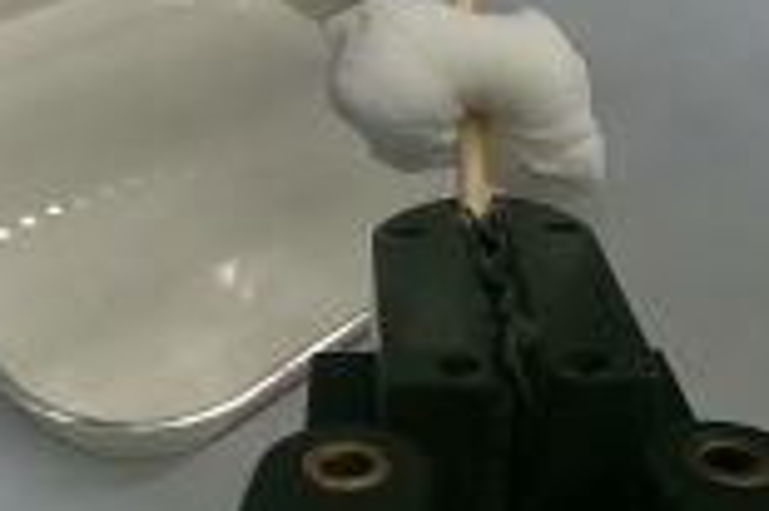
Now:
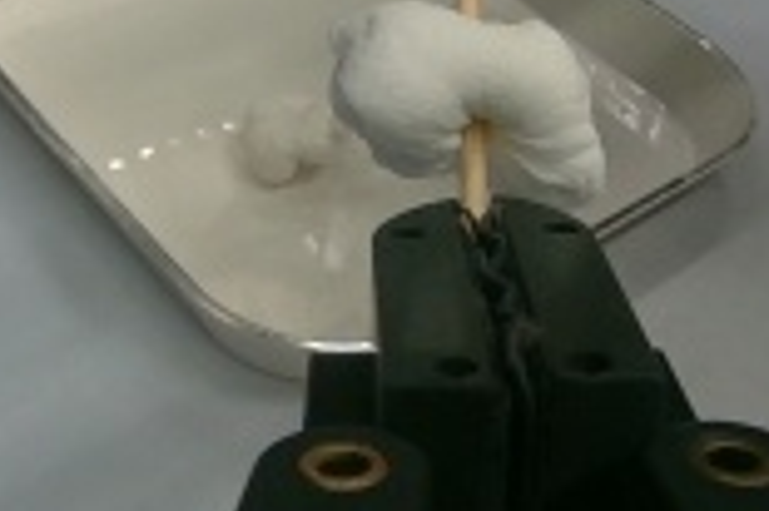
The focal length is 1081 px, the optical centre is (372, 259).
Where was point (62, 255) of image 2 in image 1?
out of view
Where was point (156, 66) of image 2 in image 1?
out of view
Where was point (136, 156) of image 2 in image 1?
out of view
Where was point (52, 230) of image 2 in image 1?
out of view
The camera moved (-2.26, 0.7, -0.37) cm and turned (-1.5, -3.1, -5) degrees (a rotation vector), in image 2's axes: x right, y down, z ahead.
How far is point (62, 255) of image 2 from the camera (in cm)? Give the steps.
Match in image 1: out of view, so can't triangulate
Depth ~ 21.0 cm
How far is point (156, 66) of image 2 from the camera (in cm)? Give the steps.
Match in image 1: out of view, so can't triangulate
Depth ~ 25.0 cm
